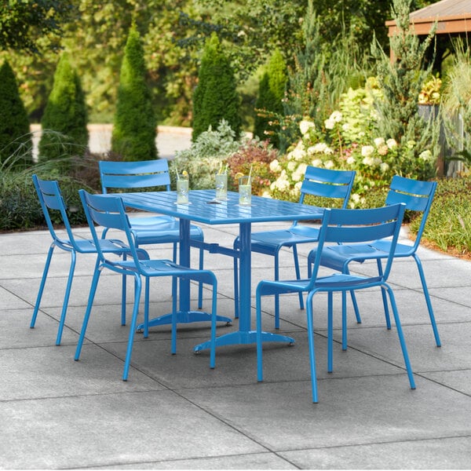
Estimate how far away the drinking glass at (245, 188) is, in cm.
933.0
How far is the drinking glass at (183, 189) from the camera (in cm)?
948.6
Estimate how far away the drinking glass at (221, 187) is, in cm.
979.1
